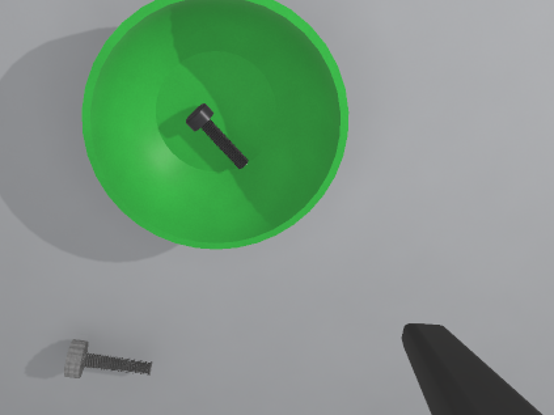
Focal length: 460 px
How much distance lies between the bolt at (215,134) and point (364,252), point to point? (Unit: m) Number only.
0.099
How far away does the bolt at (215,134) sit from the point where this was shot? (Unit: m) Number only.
0.191
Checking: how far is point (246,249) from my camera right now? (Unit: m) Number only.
0.229
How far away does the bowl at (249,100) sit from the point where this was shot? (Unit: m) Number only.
0.195
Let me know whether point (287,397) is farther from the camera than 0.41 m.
Nope
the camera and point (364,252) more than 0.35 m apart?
Nope
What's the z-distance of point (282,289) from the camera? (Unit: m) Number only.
0.242
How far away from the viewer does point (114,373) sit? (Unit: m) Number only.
0.252
